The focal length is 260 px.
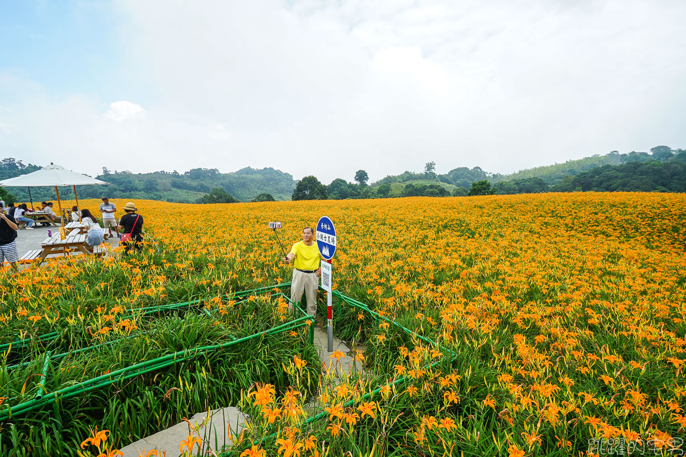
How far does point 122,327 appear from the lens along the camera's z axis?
10.0 feet

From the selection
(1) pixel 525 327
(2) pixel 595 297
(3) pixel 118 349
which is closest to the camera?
(3) pixel 118 349

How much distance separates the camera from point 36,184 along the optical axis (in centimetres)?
877

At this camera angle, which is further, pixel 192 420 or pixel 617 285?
pixel 617 285

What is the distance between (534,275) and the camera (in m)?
5.39

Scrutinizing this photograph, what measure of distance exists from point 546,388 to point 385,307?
2273 millimetres

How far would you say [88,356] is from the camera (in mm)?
2459

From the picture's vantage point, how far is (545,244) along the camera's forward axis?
808 centimetres

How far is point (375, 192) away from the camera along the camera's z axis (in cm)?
5828

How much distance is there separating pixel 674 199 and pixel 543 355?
20.1m

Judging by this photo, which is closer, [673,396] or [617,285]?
[673,396]

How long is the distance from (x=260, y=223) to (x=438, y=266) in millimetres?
9055

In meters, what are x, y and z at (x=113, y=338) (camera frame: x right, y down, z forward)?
(-2.46, 1.18, 2.82)

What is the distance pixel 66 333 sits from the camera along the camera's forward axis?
2.91 m

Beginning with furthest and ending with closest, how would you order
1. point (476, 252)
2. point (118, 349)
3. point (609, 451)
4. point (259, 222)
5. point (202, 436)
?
1. point (259, 222)
2. point (476, 252)
3. point (118, 349)
4. point (202, 436)
5. point (609, 451)

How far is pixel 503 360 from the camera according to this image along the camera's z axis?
2799mm

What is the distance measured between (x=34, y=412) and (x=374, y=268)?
4653 mm

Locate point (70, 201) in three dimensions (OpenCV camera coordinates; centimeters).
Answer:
(-2754, -268, 2656)

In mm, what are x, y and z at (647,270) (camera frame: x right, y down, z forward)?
(6598, 911, 5707)

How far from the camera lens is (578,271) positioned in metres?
5.68

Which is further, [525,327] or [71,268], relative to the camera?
[71,268]

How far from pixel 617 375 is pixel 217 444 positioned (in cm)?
346

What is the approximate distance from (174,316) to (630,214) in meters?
17.7
